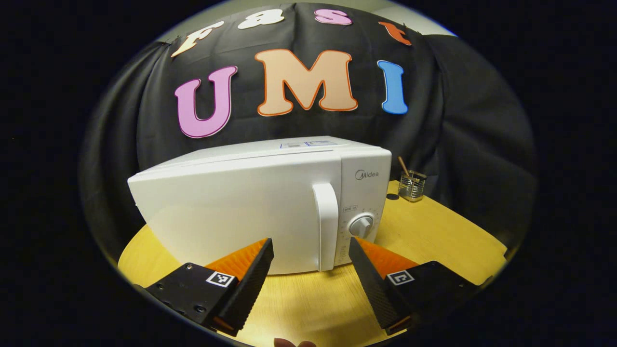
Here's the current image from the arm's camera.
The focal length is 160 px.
| the white microwave oven at 251,212 observed depth (cm) | 16.3 |
| true distance the white microwave oven at 251,212 to the stick at 404,167 (cm) | 51.9 |
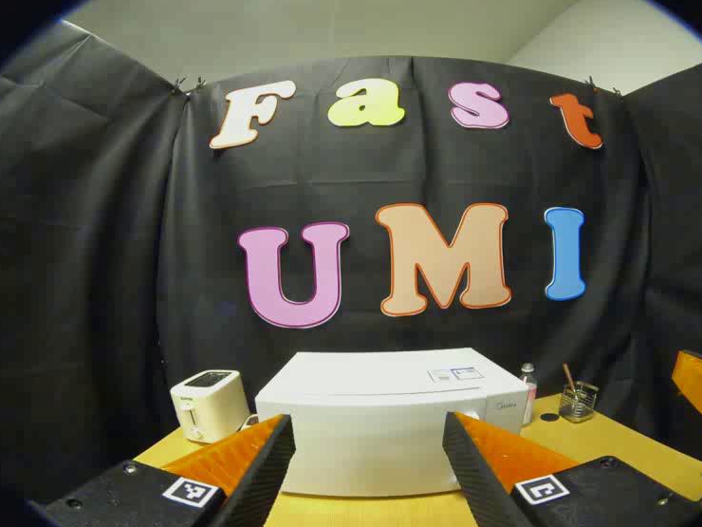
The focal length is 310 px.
| the closed microwave at 389,421 observed depth (cm) | 35.2 |
| true distance the surface at 181,415 to the closed microwave at 389,421 (cm) | 49.3 |
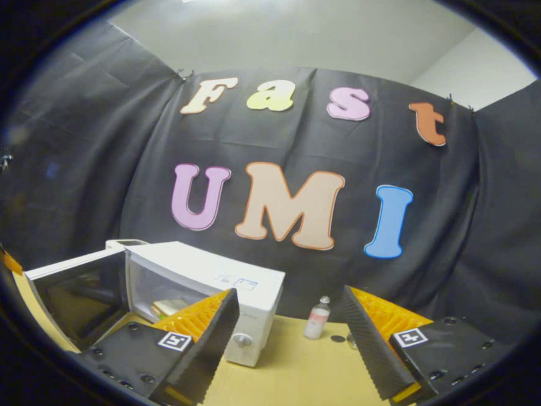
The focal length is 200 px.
| the bottle at 316,319 observed depth (cm) | 51.0 |
| true distance the bottle at 316,319 to the surface at 121,181 (cm) | 100.8 |
